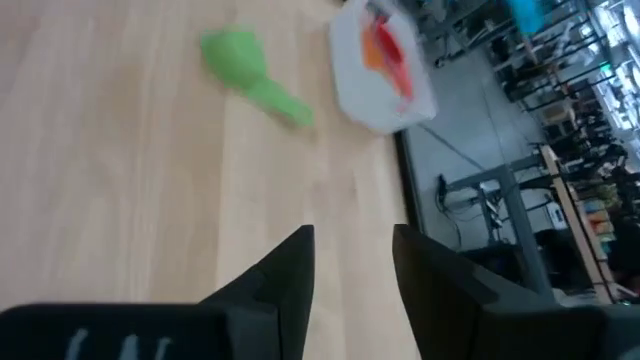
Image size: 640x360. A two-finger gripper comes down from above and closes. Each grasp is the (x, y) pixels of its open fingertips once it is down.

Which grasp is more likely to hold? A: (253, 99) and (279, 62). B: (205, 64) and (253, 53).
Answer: B

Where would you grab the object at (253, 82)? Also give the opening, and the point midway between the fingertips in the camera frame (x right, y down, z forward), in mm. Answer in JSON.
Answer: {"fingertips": [[198, 30], [271, 88]], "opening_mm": 86, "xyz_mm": [-83, -119, 319]}

